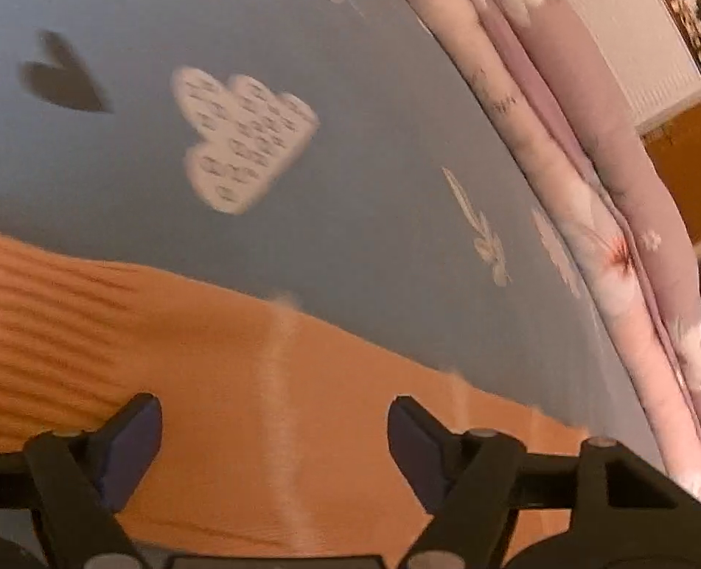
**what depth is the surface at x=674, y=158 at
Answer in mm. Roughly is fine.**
2450mm

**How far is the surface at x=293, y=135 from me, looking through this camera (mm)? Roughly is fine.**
304mm

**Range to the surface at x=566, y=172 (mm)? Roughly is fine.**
793mm

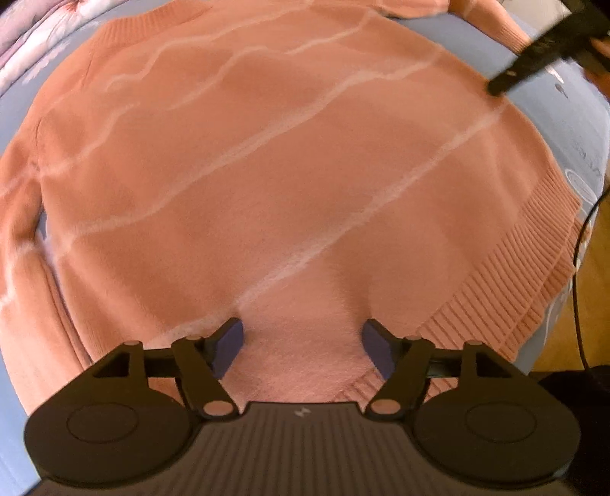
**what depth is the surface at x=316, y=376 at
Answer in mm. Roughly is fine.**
142mm

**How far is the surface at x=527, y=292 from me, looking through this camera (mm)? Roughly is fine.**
155mm

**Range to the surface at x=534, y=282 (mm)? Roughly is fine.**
156mm

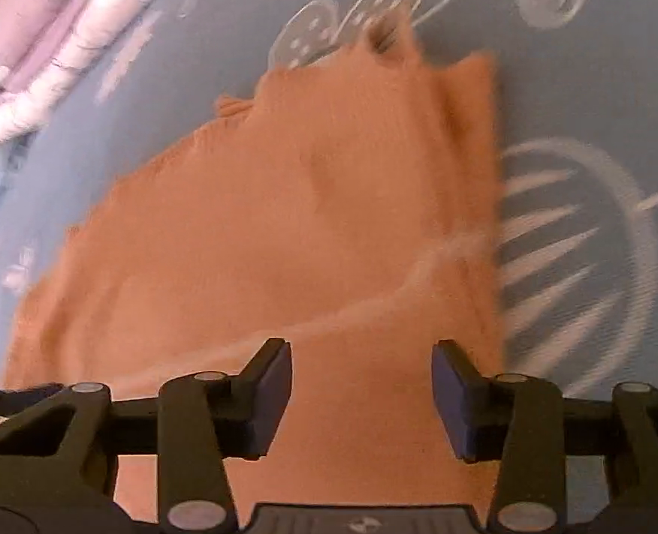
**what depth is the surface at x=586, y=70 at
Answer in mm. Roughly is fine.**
194mm

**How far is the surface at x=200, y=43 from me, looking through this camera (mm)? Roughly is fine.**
492mm

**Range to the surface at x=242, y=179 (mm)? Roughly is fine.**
312mm

